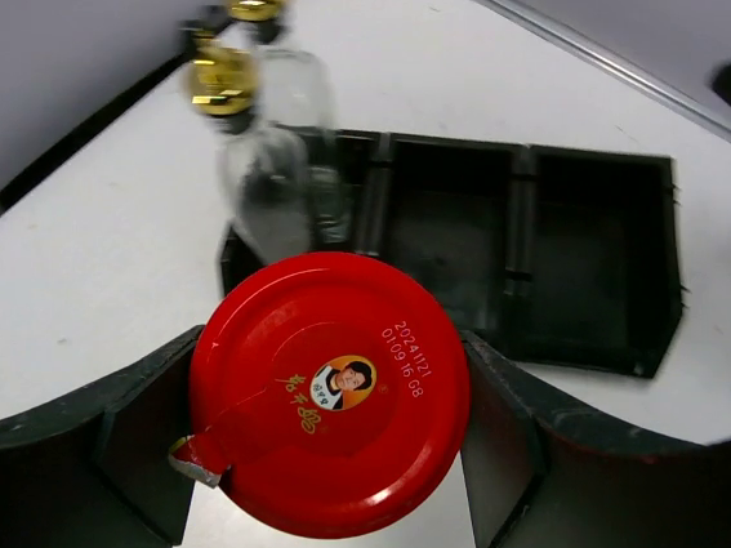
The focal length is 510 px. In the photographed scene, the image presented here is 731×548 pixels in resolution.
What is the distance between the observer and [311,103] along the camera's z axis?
33.8cm

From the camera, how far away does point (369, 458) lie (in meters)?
0.11

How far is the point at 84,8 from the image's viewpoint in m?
0.51

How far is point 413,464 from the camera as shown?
0.11 metres

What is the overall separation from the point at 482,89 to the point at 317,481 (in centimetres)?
53.0

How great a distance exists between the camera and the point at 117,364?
46.6 cm

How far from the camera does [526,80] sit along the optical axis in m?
0.56

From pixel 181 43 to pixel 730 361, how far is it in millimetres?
677

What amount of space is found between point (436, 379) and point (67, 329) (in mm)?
480

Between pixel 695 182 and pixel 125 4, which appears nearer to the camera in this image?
pixel 695 182

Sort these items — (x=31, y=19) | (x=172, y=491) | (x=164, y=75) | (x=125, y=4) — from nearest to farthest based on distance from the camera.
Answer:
(x=172, y=491)
(x=31, y=19)
(x=125, y=4)
(x=164, y=75)

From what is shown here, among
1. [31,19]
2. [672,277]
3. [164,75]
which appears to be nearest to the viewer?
[672,277]

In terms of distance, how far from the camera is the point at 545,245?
484 mm

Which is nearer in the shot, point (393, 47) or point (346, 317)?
point (346, 317)

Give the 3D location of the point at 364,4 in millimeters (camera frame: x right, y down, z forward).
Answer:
(-2, -327, 616)

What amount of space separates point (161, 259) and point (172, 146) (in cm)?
13.7

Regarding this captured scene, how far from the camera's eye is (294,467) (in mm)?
112

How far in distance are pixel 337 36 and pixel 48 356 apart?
46.8 cm

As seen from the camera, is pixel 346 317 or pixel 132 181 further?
pixel 132 181

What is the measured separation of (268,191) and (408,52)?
1.195ft

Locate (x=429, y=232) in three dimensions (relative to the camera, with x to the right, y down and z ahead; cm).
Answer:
(6.3, -4.0, 49.7)

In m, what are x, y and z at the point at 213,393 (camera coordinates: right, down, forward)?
(-0.035, 0.028, 0.114)

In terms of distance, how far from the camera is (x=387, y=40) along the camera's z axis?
1.946 ft
